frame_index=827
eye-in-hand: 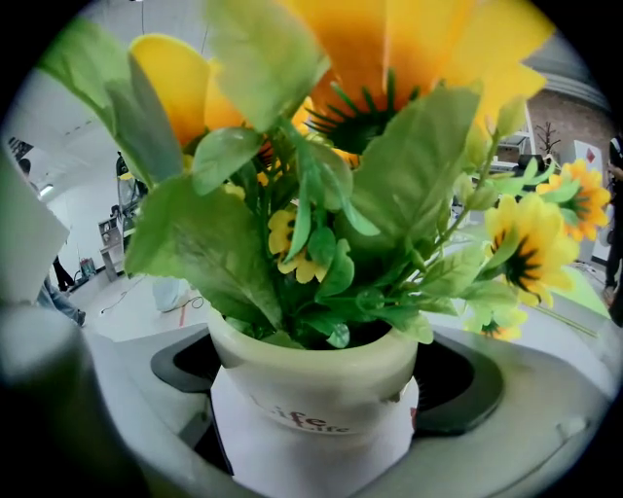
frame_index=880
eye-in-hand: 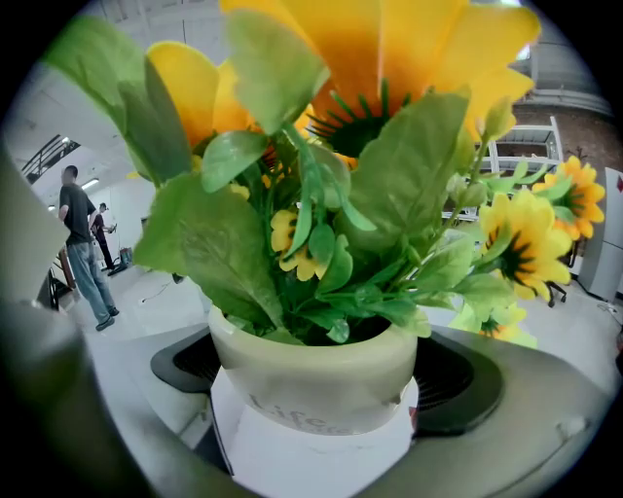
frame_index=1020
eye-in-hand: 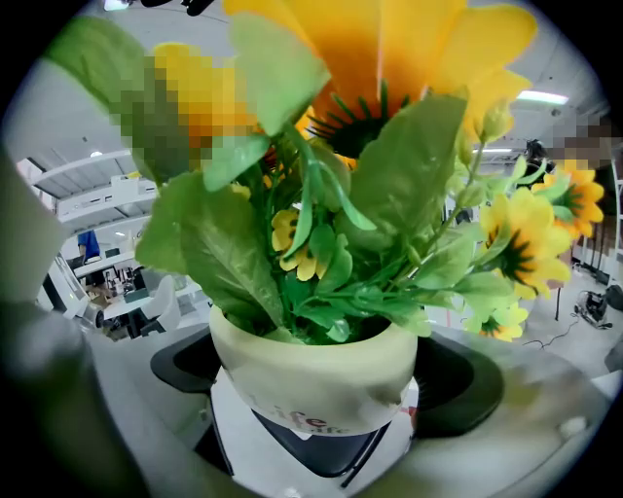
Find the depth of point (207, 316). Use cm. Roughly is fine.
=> 111 centimeters
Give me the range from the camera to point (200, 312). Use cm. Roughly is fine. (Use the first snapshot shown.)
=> 82 centimeters
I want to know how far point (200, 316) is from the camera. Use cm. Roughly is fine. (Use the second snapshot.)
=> 107 centimeters
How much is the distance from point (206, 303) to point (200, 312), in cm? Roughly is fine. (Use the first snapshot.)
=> 10 centimeters
